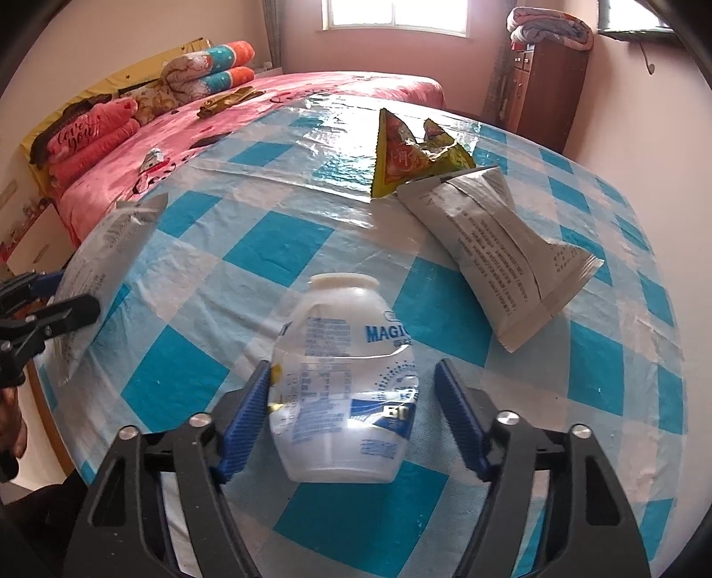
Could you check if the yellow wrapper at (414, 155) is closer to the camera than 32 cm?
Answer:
Yes
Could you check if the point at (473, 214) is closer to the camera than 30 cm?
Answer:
Yes
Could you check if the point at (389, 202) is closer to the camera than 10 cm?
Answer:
No
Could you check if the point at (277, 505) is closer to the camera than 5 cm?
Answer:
No
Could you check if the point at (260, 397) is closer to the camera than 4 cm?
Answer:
No
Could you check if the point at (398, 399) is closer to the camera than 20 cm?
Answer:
Yes
